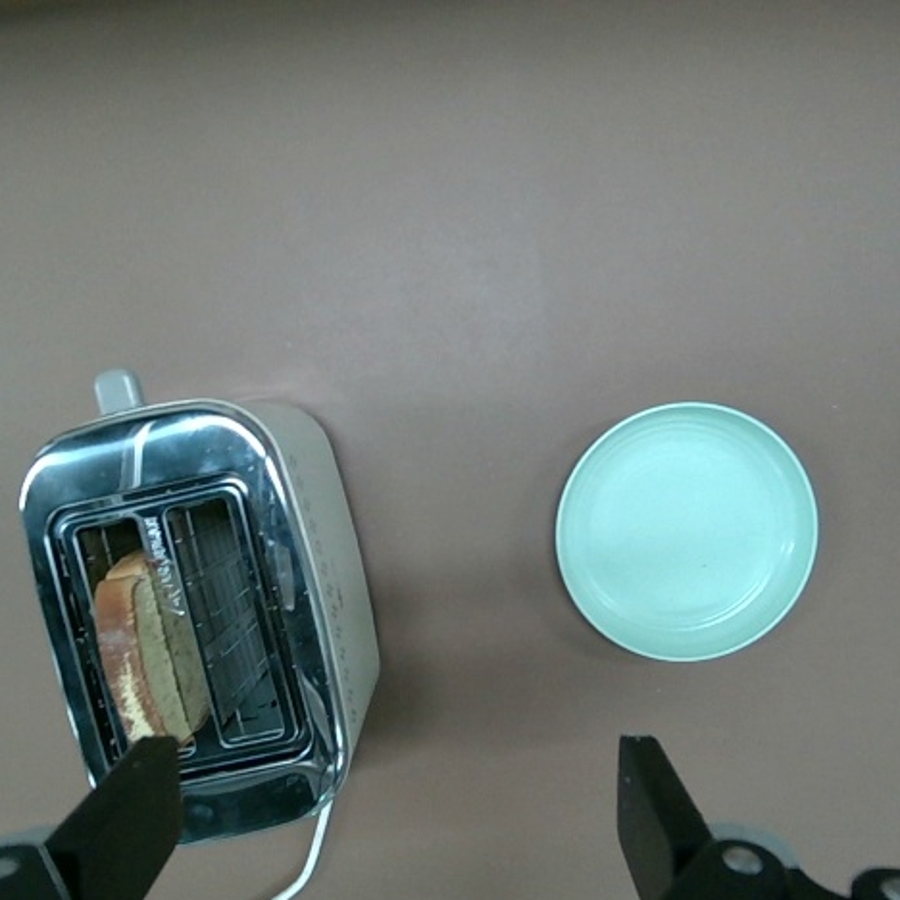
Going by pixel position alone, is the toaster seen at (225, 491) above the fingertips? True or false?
True.
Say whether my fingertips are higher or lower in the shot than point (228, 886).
Higher.
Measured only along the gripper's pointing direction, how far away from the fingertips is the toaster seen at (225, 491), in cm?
24.4
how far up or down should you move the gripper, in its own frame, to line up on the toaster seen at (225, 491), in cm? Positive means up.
2.9
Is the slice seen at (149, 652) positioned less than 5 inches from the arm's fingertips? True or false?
False.
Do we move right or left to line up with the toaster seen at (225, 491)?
left
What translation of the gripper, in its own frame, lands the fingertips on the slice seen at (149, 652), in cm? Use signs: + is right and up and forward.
-14.4, -5.0, 21.3
